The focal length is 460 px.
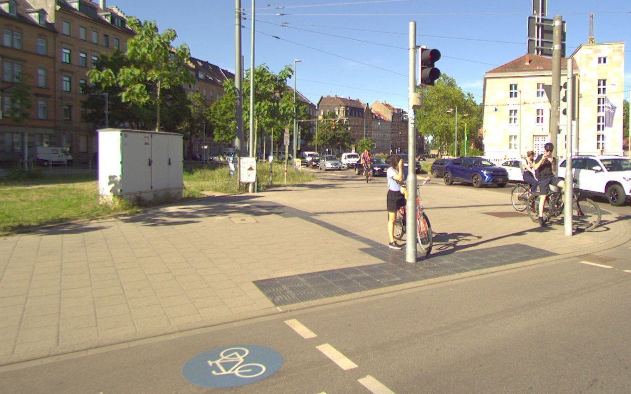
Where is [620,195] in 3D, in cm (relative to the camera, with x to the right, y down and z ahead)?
(1018, -3, 1460)

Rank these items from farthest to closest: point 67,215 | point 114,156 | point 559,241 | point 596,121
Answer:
1. point 596,121
2. point 114,156
3. point 67,215
4. point 559,241

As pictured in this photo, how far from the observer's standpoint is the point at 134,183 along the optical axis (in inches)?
467

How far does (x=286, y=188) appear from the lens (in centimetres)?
1802

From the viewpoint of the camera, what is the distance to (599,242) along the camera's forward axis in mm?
8037

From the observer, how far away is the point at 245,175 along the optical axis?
16.8m

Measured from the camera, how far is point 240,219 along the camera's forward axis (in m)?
10.1

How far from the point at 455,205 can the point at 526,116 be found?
182ft

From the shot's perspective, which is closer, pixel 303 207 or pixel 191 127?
pixel 303 207

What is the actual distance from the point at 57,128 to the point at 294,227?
58714mm

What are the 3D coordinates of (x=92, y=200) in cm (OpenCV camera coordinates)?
(-518, 6, 1121)

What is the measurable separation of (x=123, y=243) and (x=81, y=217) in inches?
113

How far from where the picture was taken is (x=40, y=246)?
7261 mm

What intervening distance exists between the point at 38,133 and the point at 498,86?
59073mm

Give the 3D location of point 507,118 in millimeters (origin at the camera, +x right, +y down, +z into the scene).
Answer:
(27063, -10542, 62009)

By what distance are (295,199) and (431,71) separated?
318 inches

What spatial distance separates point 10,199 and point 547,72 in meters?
63.2

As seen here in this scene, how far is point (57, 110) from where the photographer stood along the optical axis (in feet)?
191

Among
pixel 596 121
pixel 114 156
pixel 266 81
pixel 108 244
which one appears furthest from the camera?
pixel 596 121

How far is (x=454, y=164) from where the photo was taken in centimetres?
2537

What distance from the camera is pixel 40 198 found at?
14115 millimetres

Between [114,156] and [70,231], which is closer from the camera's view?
[70,231]

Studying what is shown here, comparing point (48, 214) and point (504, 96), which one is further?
point (504, 96)
